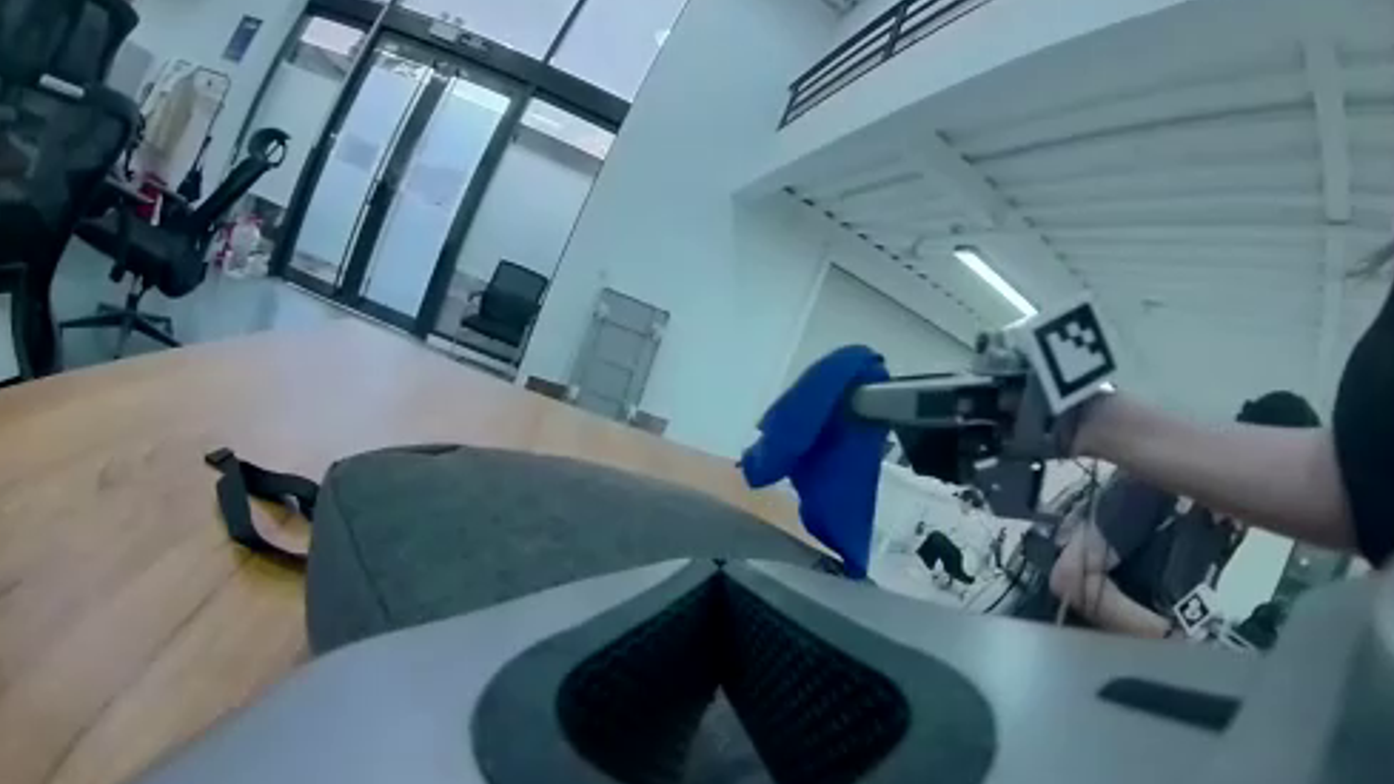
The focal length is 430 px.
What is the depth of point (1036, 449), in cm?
24.6
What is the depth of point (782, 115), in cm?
400.0
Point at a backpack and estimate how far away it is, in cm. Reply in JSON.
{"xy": [508, 520], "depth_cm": 18.2}
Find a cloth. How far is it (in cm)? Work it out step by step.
Pixel: (819, 443)
Edges: (754, 444), (880, 465)
Size in the image = sqrt((880 - 754)^2 + (465 - 444)^2) = 128 px
True size ≈ 10.0 cm
Distance = focal length * true size / size in the image = 430 * 10.0 / 128 = 33.6 cm
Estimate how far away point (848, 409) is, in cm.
31.5
